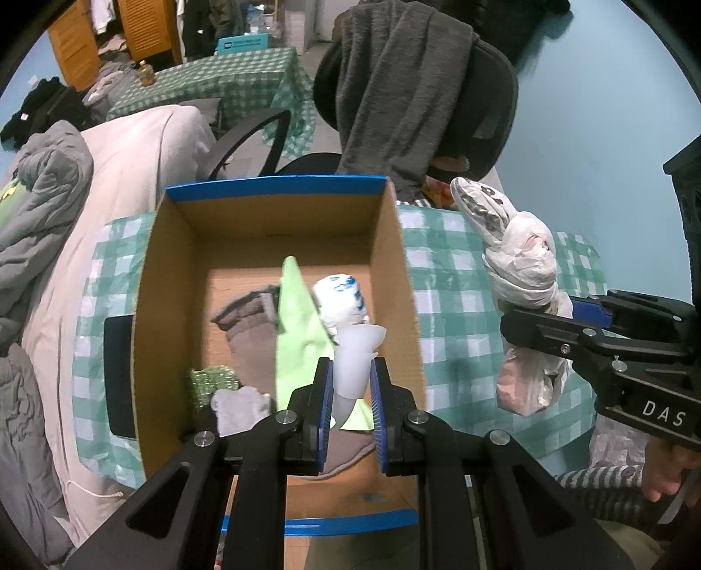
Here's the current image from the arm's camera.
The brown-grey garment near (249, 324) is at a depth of two hundred thirty-seven millimetres.
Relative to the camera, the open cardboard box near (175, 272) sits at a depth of two hundred forty-three millimetres.
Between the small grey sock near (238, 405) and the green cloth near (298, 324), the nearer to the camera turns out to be the small grey sock.
